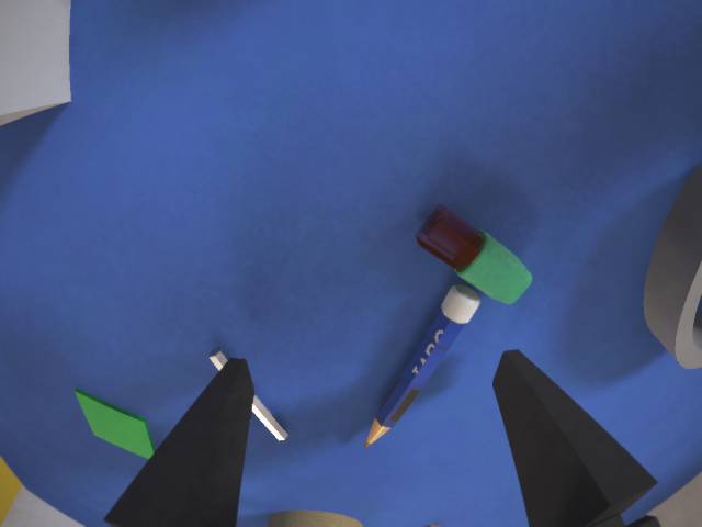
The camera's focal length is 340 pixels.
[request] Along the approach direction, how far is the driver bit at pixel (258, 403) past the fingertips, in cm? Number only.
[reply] 0.9
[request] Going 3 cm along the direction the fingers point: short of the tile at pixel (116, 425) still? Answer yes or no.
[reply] No.
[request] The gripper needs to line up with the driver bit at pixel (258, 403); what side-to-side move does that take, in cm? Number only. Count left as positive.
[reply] 4.7
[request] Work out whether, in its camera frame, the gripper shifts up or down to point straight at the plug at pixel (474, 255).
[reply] up
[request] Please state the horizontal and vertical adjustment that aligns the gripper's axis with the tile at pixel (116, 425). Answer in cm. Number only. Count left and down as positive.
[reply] (14.5, 7.0)
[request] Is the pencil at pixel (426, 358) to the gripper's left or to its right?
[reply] right
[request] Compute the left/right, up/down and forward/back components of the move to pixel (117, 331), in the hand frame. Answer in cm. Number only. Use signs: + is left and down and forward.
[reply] (10.7, -0.3, 1.5)
